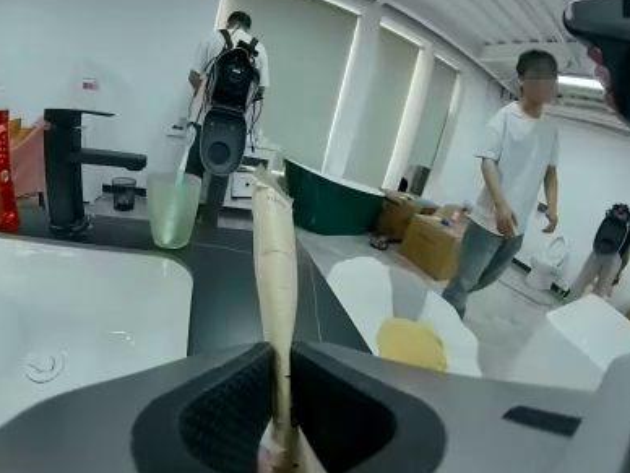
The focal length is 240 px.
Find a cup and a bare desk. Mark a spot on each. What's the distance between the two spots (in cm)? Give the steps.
Cup: at (171, 210), depth ≈ 31.1 cm
Bare desk: at (234, 296), depth ≈ 28.5 cm
Difference across the image ≈ 13.9 cm
Depth difference = 31.1 - 28.5 = 2.6 cm
Straight-line distance = √(difference across the image² + depth difference²) = √(13.9² + 2.6²) = 14.1 cm
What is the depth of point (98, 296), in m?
0.235
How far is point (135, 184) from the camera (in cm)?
228.4
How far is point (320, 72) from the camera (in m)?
2.618
